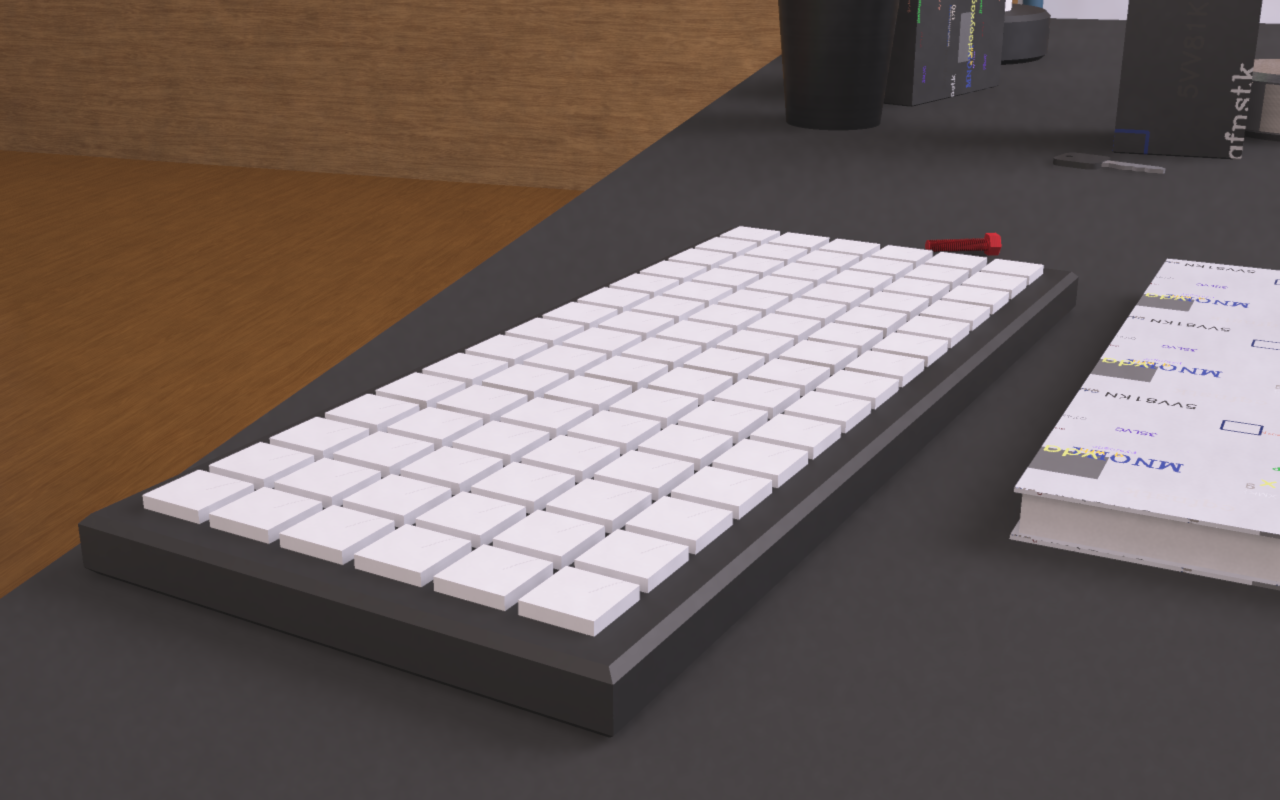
**Question:** please estimate depth for the bolt at pixel (x=961, y=245)
Round it. Spell it out.
**Answer:** fifty-seven centimetres

**Question:** Judging from the image, how far is the key at pixel (x=1100, y=163) from pixel (x=319, y=258)? Round it. Spell it out.
**Answer:** two hundred ninety-two centimetres

**Question:** Please estimate how far the bolt at pixel (x=961, y=245) lies from pixel (x=798, y=369). Round it. Spell it out.
**Answer:** twenty centimetres

**Question:** Which is nearest the camera out of the key at pixel (x=1100, y=163) and pixel (x=319, y=258)?
**Answer:** the key at pixel (x=1100, y=163)

**Question:** If I'm looking through this camera, how far away is pixel (x=317, y=87)? Round it. Spell it out.
**Answer:** four hundred thirty-five centimetres

